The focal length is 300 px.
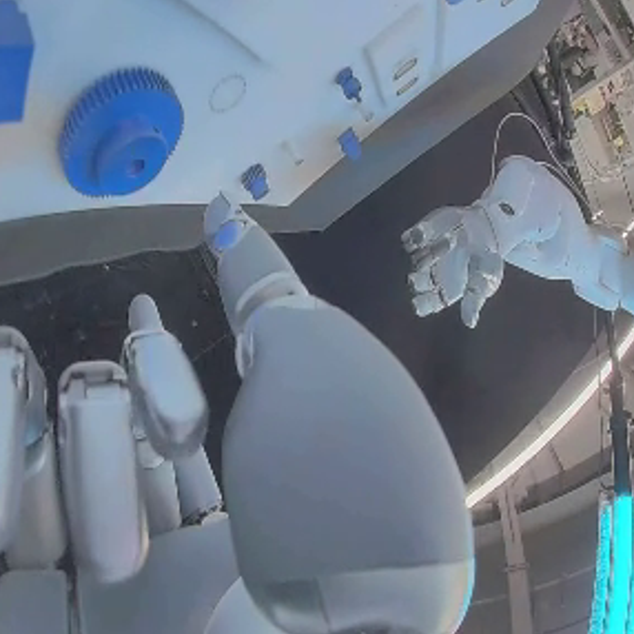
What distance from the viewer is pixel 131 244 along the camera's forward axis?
22.1cm

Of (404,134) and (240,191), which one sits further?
(404,134)

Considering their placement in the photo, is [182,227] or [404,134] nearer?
[182,227]

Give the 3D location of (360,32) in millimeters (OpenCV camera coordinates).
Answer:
(37, -147, 167)

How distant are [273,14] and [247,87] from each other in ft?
0.177

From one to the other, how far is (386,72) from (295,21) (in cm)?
13.1

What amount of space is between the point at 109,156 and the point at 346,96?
17.3cm

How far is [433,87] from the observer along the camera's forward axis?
1.084ft

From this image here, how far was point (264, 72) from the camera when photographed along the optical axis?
0.151 metres

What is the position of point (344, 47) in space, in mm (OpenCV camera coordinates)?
(27, -141, 173)

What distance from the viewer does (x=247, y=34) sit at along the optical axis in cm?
10.5

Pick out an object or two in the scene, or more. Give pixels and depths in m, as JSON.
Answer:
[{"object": "gear", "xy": [118, 131], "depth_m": 0.093}]

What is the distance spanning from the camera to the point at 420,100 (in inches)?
13.76

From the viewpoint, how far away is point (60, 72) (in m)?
0.066

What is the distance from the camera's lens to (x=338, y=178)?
0.459 m

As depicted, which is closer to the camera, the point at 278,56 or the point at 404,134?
the point at 278,56

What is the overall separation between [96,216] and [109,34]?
11.2 cm

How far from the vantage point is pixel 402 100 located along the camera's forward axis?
0.307m
